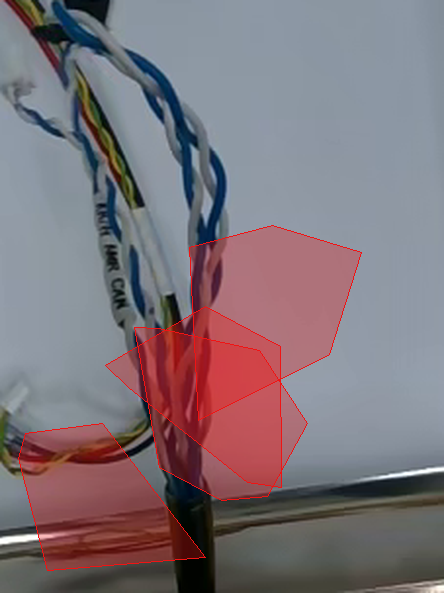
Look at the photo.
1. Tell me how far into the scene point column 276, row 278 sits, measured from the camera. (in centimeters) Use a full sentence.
From the lens, point column 276, row 278 is about 20.5 cm away.
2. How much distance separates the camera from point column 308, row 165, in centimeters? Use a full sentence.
Point column 308, row 165 sits 19.4 cm from the camera.
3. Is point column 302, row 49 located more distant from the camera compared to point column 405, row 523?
nope
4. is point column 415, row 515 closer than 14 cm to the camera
nope
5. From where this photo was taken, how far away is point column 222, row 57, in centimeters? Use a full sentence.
Point column 222, row 57 lies at roughly 18.5 cm from the camera.
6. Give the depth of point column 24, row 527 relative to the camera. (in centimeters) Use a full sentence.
Point column 24, row 527 appears at a camera distance of 23.2 cm.
